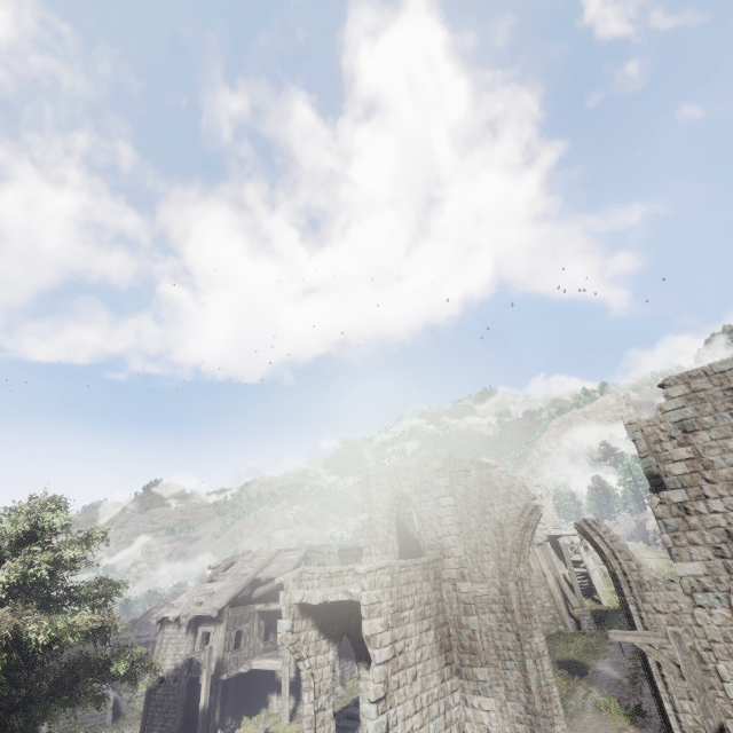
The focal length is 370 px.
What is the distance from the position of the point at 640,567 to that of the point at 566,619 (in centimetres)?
1408

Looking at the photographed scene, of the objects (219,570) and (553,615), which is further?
(219,570)

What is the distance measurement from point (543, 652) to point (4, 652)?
55.5 feet

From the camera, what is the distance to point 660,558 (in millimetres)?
37656

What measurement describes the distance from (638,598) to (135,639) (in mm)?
56317

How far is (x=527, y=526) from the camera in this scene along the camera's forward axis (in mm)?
14883

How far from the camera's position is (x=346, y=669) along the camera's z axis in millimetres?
24250

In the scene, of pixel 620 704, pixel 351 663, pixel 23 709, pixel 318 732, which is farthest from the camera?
pixel 351 663

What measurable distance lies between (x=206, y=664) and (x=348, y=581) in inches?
371

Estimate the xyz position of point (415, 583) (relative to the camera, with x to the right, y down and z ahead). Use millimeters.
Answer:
(1960, 8739, 14758)

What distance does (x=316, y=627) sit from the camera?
14.4 m

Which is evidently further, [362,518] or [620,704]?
[362,518]

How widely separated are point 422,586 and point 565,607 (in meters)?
14.5

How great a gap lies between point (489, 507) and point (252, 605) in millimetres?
16298

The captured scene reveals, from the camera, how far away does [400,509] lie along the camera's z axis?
880 inches

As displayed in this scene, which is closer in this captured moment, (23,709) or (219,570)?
(23,709)

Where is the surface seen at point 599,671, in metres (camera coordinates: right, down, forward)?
(10.62, 13.91, 16.70)

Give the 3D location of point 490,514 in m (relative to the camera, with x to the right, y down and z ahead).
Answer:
(5.39, 6.44, 15.91)

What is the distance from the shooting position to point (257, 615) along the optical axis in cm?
2253

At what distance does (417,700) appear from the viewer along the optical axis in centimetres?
1266

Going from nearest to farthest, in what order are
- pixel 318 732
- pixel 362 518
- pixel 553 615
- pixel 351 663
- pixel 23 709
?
pixel 23 709
pixel 318 732
pixel 362 518
pixel 553 615
pixel 351 663

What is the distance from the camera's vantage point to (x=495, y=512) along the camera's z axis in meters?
15.8

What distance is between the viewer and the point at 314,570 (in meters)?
15.2
